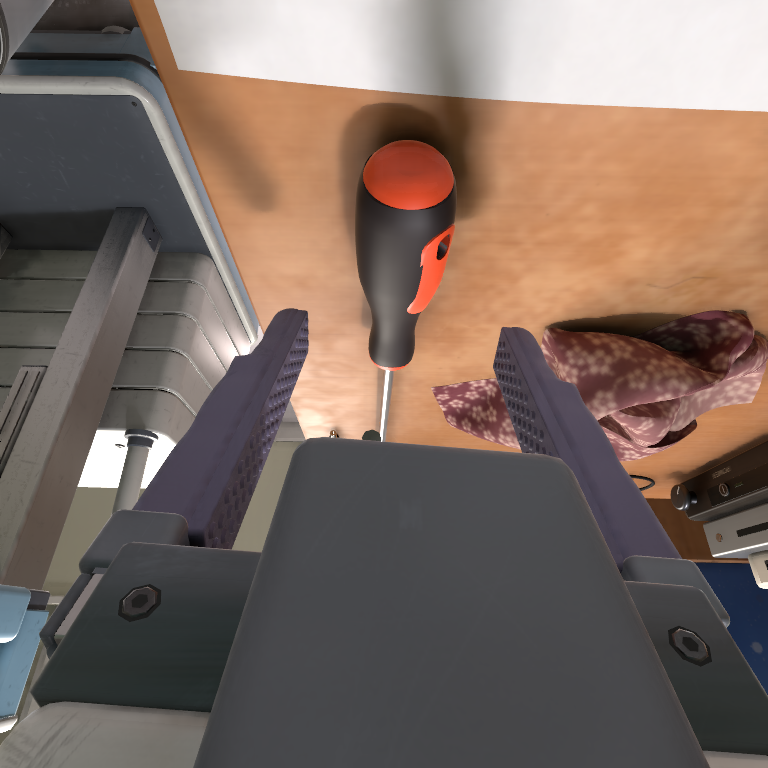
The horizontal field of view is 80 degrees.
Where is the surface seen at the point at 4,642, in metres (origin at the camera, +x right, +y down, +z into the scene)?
(-0.368, 0.251, 0.443)

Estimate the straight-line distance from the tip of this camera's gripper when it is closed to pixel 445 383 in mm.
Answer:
150

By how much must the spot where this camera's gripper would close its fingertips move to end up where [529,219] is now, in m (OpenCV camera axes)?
(0.053, -0.051, 0.020)

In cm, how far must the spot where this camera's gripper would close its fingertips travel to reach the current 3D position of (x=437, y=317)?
8.5

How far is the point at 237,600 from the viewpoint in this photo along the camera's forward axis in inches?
2.23

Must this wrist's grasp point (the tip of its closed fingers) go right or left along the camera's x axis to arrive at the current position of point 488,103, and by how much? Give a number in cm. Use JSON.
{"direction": "right", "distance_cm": 2.7}

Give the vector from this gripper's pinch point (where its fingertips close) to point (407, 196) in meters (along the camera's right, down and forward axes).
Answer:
(0.000, -0.041, -0.027)

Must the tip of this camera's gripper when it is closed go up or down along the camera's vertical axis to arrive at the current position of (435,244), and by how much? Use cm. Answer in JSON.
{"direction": "up", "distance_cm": 3.1}

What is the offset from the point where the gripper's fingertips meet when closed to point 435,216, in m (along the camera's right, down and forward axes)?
(0.010, -0.037, -0.022)

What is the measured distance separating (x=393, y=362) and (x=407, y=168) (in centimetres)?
11.0

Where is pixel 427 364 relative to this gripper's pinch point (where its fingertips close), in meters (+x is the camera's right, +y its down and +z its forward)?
(0.021, 0.004, 0.123)

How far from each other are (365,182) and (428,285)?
45mm

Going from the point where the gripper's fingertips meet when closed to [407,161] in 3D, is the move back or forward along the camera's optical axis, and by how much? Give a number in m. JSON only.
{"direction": "back", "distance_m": 0.025}

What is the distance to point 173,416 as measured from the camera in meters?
0.793

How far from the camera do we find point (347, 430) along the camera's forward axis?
389 mm

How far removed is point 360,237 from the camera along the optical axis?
0.524 feet

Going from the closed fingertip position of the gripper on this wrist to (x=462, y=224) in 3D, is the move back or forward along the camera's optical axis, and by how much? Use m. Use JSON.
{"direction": "forward", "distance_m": 0.023}

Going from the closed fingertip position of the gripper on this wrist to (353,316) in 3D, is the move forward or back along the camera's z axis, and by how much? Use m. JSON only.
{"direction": "forward", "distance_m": 0.080}

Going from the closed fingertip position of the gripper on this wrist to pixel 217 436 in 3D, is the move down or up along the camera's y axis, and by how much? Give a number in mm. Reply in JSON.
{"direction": "down", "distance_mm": 28}

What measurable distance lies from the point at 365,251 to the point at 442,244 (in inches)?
1.09
